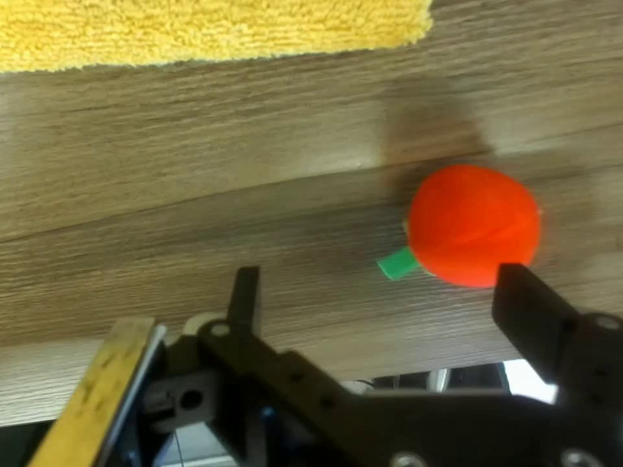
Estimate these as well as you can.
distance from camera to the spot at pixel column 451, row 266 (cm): 18.6
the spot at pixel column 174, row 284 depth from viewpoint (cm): 25.0
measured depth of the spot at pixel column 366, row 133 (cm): 19.7
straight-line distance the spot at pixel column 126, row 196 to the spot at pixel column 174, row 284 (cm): 5.8
